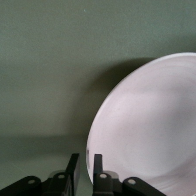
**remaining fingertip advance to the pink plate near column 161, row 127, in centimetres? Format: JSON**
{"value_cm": 4.4}

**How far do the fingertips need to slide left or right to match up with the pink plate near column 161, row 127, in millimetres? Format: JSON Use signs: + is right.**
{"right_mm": 88}

